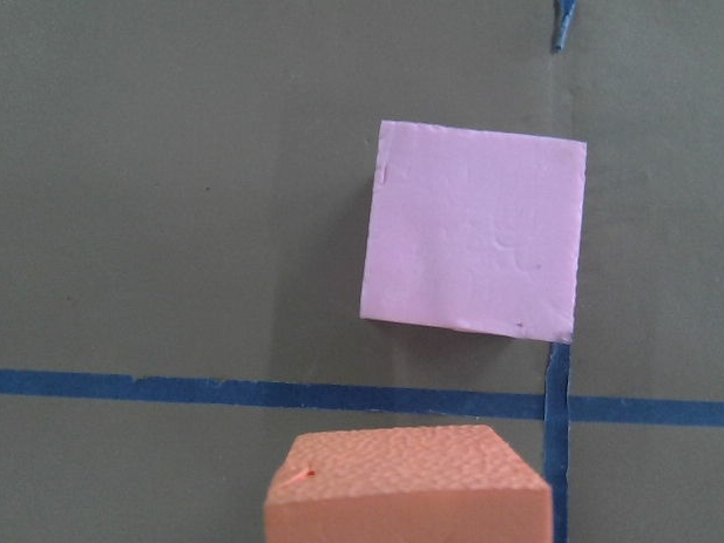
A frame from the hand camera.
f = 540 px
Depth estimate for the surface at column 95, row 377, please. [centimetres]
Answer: 21.6
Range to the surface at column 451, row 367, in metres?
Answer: 0.216
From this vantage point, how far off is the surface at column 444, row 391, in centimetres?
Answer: 21.5
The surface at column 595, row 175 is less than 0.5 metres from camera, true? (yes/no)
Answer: yes
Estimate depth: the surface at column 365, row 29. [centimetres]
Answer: 22.8
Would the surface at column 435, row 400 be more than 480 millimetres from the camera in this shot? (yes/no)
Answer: no
